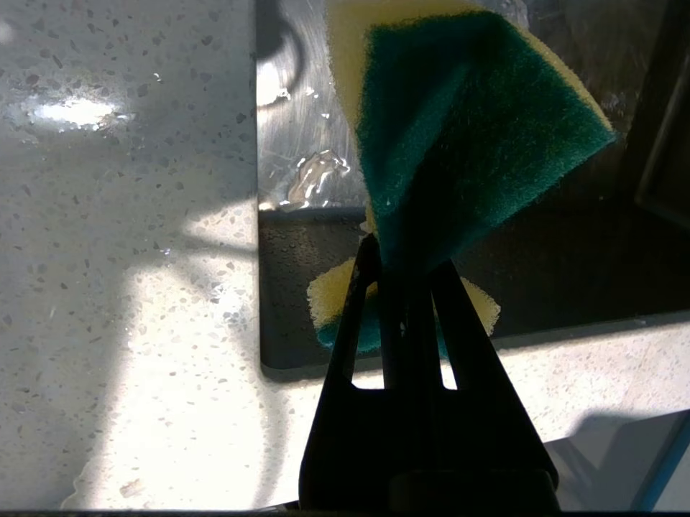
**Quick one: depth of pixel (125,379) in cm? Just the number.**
22.3

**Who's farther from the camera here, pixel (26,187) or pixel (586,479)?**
pixel (586,479)

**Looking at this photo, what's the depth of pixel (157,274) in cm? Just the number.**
20.5

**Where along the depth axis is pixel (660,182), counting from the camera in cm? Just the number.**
51.2

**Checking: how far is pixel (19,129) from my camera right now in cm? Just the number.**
16.8

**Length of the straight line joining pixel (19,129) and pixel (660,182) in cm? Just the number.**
58.0

